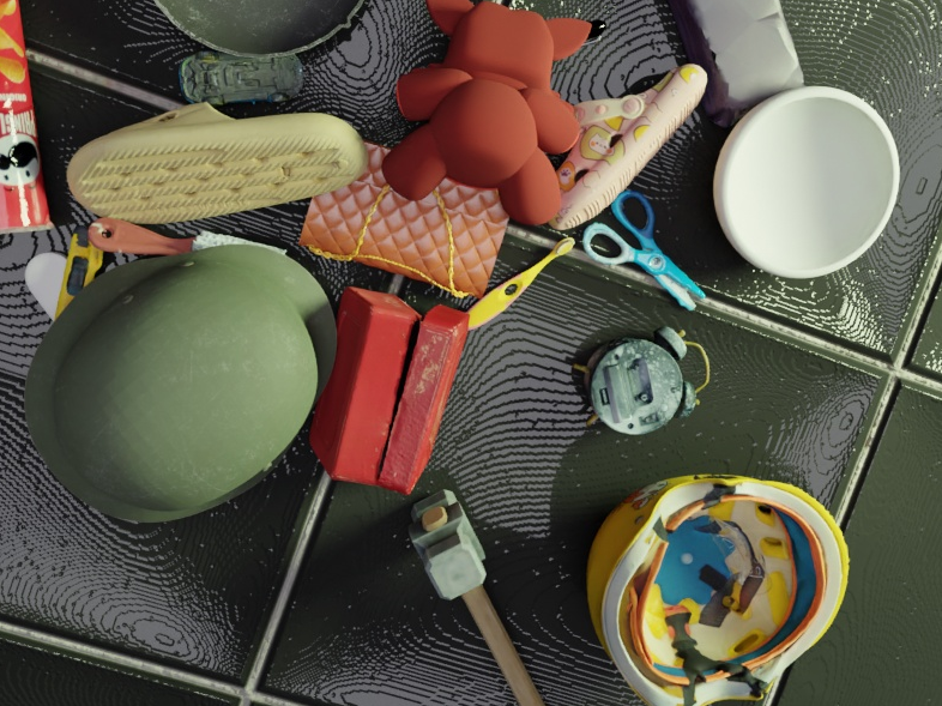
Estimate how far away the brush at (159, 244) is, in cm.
96.2
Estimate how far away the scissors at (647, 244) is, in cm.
104.9
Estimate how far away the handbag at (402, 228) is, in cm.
99.1
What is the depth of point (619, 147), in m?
0.960
